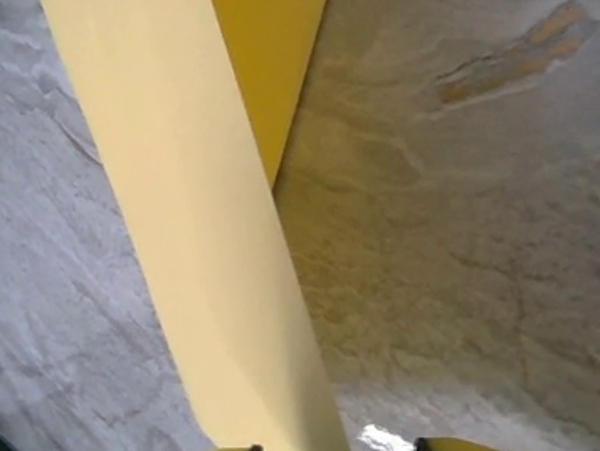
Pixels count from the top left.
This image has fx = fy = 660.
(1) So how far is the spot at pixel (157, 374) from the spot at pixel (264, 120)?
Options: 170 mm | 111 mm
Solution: 111 mm
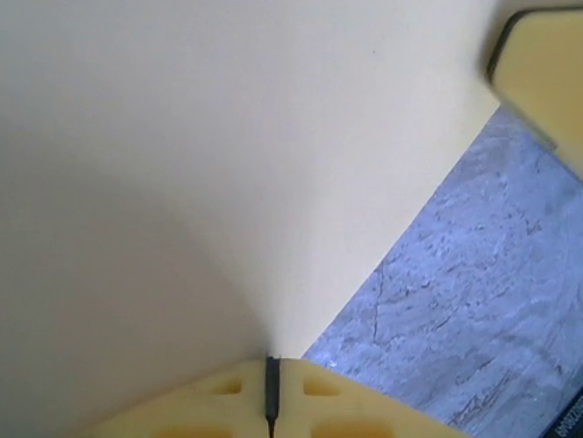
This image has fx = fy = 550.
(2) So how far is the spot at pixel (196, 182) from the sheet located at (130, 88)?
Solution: 16 mm
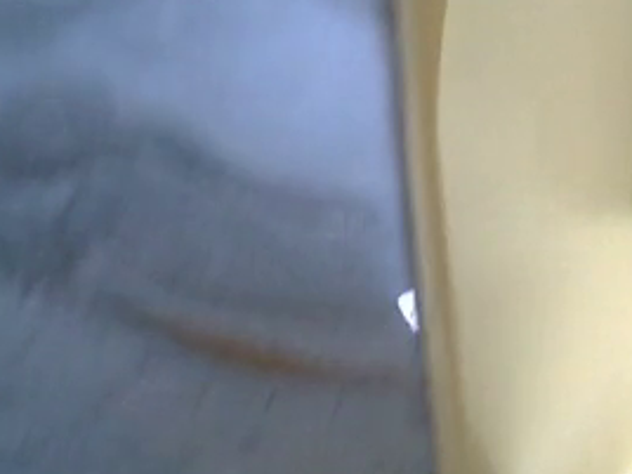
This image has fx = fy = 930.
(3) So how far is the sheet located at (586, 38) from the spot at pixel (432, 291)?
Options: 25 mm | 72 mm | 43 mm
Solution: 25 mm
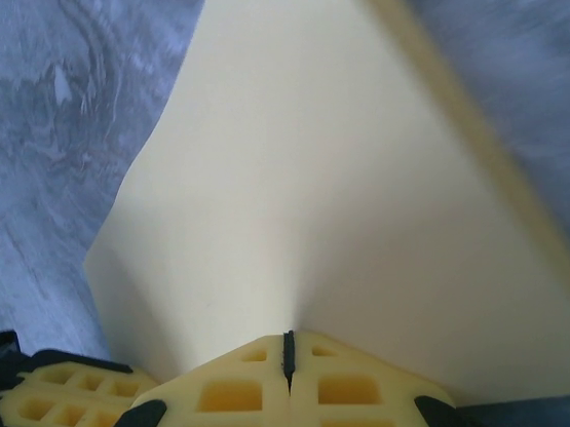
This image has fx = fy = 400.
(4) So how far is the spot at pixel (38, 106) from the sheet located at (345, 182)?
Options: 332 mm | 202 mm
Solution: 202 mm
